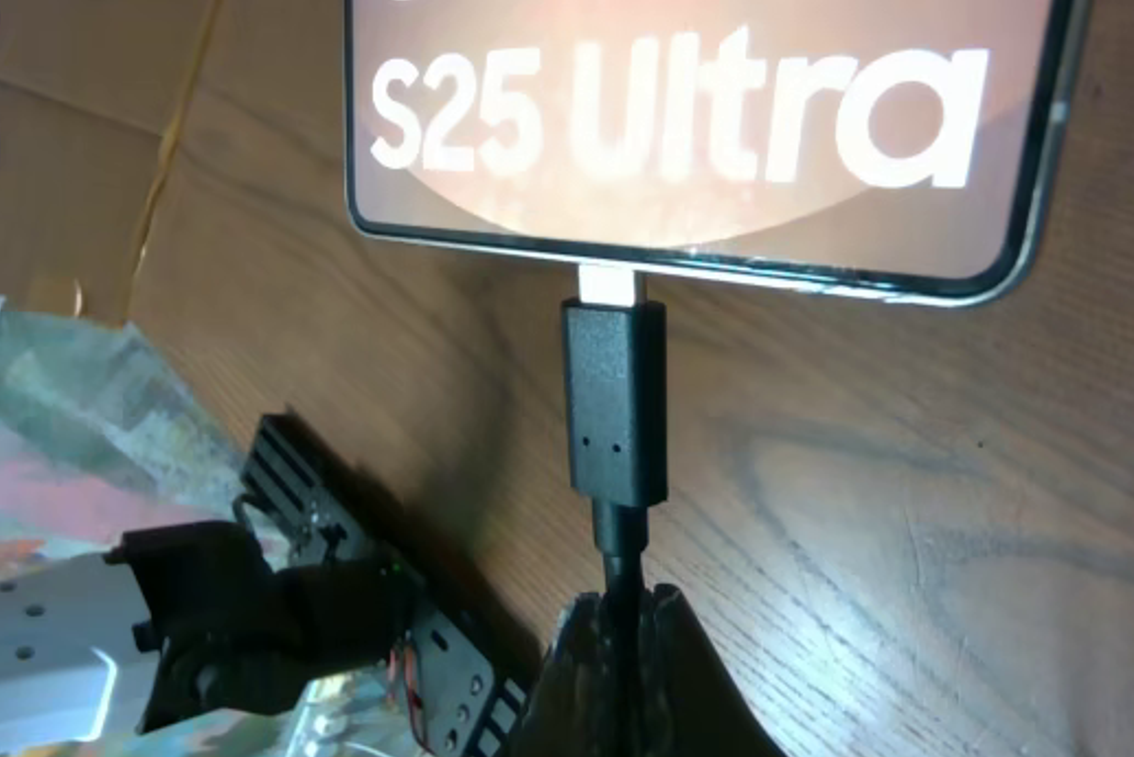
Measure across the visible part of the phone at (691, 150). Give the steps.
True size ≈ 7.3 cm
Endpoints: (347, 150), (1056, 150)
Apparent size = 1056 - 347 = 709 px
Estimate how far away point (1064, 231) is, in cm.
26.0
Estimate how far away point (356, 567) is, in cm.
41.1
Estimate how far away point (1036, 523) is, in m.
0.258
